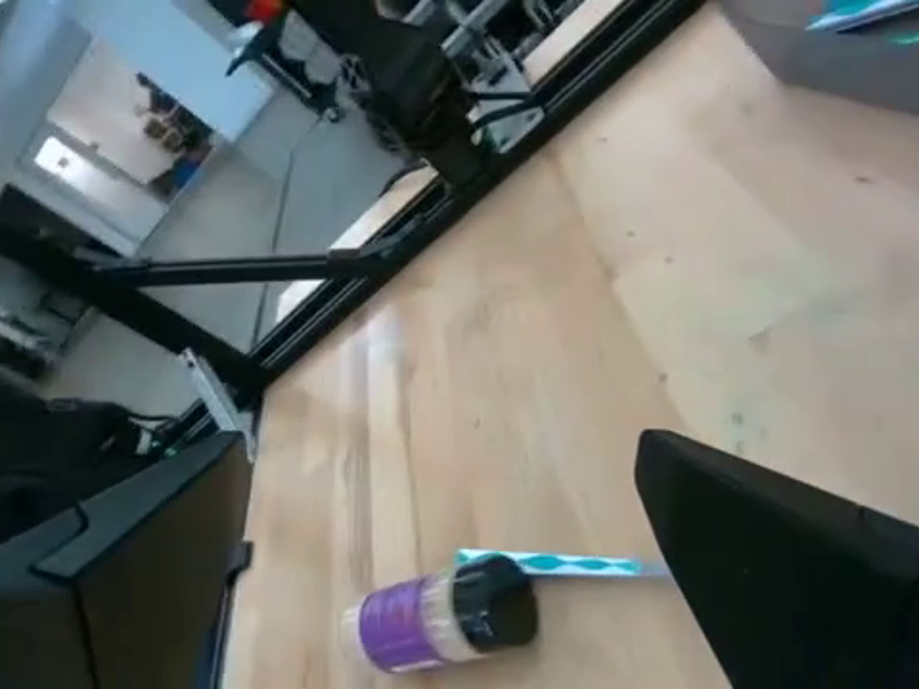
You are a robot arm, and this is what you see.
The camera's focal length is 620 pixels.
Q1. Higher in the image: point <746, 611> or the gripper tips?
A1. In the image, the gripper tips appear higher than point <746, 611>.

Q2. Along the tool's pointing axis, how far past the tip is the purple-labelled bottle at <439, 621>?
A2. About 15.0 centimetres along the axis.

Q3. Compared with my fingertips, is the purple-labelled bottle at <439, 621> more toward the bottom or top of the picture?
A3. The purple-labelled bottle at <439, 621> is nearer the bottom of the picture than the fingertips.

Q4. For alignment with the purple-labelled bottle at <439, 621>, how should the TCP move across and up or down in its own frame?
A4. Move 1.9 centimetres to the right and 18.4 centimetres down.

